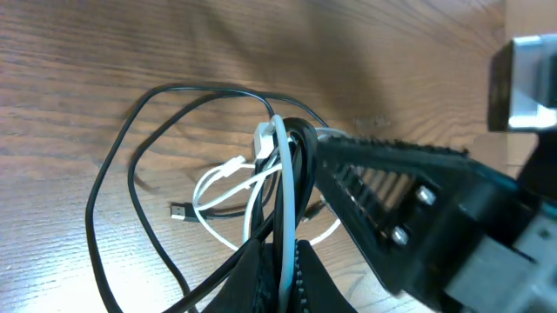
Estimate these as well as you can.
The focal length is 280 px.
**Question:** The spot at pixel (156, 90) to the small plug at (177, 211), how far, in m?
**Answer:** 0.115 m

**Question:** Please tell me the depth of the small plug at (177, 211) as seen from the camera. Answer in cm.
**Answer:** 27.0 cm

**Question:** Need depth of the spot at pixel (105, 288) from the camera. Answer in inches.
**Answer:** 9.4 in

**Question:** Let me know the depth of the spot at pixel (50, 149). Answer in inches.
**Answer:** 8.6 in

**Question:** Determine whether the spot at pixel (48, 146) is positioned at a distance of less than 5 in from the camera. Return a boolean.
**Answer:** false

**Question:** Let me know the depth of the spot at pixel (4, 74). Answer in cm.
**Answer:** 20.4 cm

